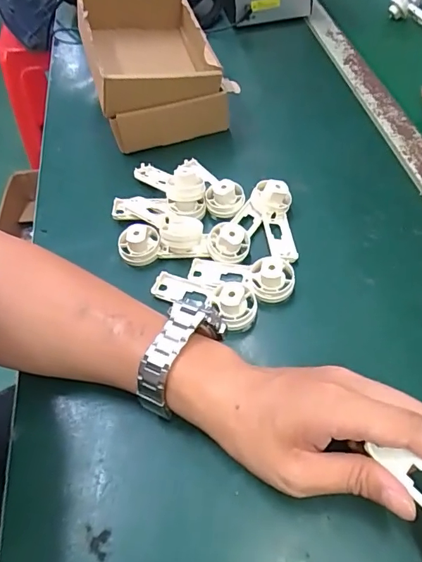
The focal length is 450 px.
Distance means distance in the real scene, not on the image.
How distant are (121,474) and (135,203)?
244mm

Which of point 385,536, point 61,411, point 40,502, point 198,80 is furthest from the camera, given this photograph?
point 198,80

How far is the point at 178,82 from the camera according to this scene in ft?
1.53

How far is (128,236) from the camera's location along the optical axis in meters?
0.42

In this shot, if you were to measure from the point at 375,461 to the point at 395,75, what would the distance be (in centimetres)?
89.2

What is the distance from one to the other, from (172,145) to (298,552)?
410mm

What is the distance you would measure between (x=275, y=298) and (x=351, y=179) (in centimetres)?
16.8

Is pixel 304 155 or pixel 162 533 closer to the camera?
pixel 162 533

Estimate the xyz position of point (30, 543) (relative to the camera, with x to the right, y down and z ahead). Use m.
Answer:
(-0.116, 0.168, 0.315)

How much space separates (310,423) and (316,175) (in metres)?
0.29

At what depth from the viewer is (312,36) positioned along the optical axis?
2.159ft

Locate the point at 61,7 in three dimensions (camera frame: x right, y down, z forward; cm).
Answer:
(-24.5, -44.8, 71.6)

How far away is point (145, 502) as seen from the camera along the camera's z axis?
0.32m

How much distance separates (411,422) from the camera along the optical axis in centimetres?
24.7

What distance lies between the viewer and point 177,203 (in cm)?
44.8

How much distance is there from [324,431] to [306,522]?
0.08 m

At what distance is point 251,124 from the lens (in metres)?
0.54

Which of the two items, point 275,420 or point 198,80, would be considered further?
point 198,80

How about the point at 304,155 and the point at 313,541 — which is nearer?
the point at 313,541

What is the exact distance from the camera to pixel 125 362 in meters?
0.32

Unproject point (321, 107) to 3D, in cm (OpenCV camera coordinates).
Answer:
(14.2, -22.4, 56.2)

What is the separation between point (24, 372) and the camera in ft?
1.19

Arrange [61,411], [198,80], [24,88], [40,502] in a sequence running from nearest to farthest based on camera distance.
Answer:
[40,502] < [61,411] < [198,80] < [24,88]
